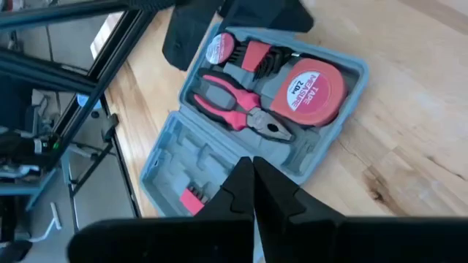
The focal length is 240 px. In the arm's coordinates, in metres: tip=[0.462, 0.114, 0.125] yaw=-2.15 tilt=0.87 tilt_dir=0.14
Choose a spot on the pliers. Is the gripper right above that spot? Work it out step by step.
Pliers: at (257, 120)
Spot straight below the gripper: (334, 181)
Offset right in the image ≈ -0.065 m
Offset up in the image ≈ 0.064 m
Image right, in the arm's axes = (cos(yaw), sin(yaw)) = (cos(-2.15), sin(-2.15)) = (-0.547, -0.837)
Image up, in the arm's axes = (-sin(yaw), cos(yaw)) = (0.837, -0.547)
Move = offset right × image right + offset up × image up = -0.065 × (-0.547, -0.837) + 0.064 × (0.837, -0.547) = (0.089, 0.019) m
Goal = tip + move = (0.462, 0.114) + (0.089, 0.019) = (0.551, 0.133) m
Distance to move = √(0.089² + 0.019²) = 0.091 m
Lined up (within 0.02 m)? 0.091 ≥ 0.02, so no
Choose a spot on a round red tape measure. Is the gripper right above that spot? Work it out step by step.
Round red tape measure: at (311, 95)
Spot straight below the gripper: (334, 181)
Offset right in the image ≈ -0.007 m
Offset up in the image ≈ 0.076 m
Image right, in the arm's axes = (cos(yaw), sin(yaw)) = (cos(-2.15), sin(-2.15)) = (-0.547, -0.837)
Image up, in the arm's axes = (-sin(yaw), cos(yaw)) = (0.837, -0.547)
Move = offset right × image right + offset up × image up = -0.007 × (-0.547, -0.837) + 0.076 × (0.837, -0.547) = (0.067, -0.036) m
Goal = tip + move = (0.462, 0.114) + (0.067, -0.036) = (0.529, 0.078) m
Distance to move = √(0.067² + (-0.036)²) = 0.076 m
Lined up (within 0.02 m)? 0.076 ≥ 0.02, so no
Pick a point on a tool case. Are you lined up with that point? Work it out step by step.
Tool case: at (199, 149)
Spot straight below the gripper: (334, 181)
Offset right in the image ≈ -0.159 m
Offset up in the image ≈ 0.043 m
Image right, in the arm's axes = (cos(yaw), sin(yaw)) = (cos(-2.15), sin(-2.15)) = (-0.547, -0.837)
Image up, in the arm's axes = (-sin(yaw), cos(yaw)) = (0.837, -0.547)
Move = offset right × image right + offset up × image up = -0.159 × (-0.547, -0.837) + 0.043 × (0.837, -0.547) = (0.123, 0.110) m
Goal = tip + move = (0.462, 0.114) + (0.123, 0.110) = (0.585, 0.224) m
Distance to move = √(0.123² + 0.110²) = 0.165 m
Lined up (within 0.02 m)? 0.165 ≥ 0.02, so no
